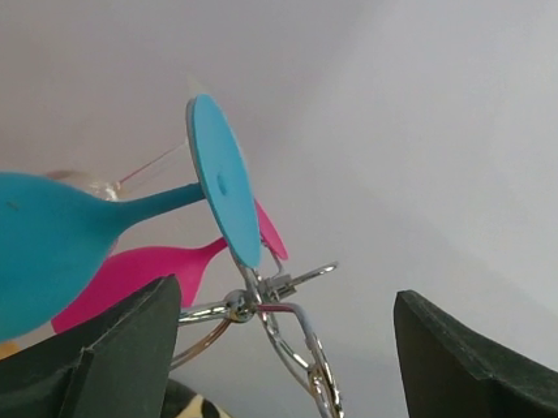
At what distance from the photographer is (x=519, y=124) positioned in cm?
60.5

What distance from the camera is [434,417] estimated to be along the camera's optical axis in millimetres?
105

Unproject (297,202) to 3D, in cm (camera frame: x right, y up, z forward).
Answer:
(2.2, 0.7, 59.3)

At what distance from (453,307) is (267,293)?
498 mm

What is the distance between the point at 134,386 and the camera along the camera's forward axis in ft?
0.35

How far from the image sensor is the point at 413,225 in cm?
63.7

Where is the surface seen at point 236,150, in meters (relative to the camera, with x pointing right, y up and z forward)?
(-0.020, 0.028, 0.248)

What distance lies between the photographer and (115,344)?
3.79 inches

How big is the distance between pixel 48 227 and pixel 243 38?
1.138 feet

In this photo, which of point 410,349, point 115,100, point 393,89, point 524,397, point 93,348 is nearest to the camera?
point 524,397

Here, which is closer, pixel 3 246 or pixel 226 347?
pixel 3 246

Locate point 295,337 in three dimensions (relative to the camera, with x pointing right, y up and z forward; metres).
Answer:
(0.022, -0.173, 0.675)

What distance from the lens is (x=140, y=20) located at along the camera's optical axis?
48.3 centimetres

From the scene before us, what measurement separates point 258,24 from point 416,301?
43.1cm

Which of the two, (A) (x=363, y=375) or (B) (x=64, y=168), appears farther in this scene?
(A) (x=363, y=375)

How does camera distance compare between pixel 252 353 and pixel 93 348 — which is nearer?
pixel 93 348

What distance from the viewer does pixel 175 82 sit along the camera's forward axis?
1.682ft

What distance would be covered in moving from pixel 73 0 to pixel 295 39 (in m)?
0.21

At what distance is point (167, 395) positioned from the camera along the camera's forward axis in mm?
617

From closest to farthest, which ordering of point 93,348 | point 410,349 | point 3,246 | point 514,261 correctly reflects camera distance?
1. point 93,348
2. point 410,349
3. point 3,246
4. point 514,261

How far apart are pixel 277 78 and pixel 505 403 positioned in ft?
1.60

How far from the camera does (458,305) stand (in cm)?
70.7

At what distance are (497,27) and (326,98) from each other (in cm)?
20.1
